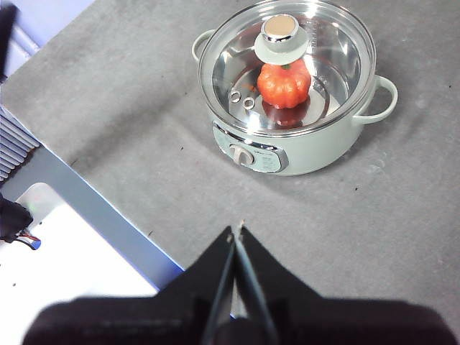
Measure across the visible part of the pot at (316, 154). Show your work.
True span: about 23.6 cm
Edges: (212, 122), (374, 44)
Span in the image = sqrt((374 - 212)^2 + (122 - 44)^2) = 180 px
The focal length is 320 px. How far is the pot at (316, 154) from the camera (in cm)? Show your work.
Depth = focal length * true span / span in the image = 320 * 23.6 / 180 = 42.0 cm
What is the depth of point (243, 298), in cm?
10.7
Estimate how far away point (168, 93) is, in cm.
64.1
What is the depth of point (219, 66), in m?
0.498
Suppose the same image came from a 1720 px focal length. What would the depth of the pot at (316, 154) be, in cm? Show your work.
Depth = focal length * true span / span in the image = 1720 * 23.6 / 180 = 225.5 cm
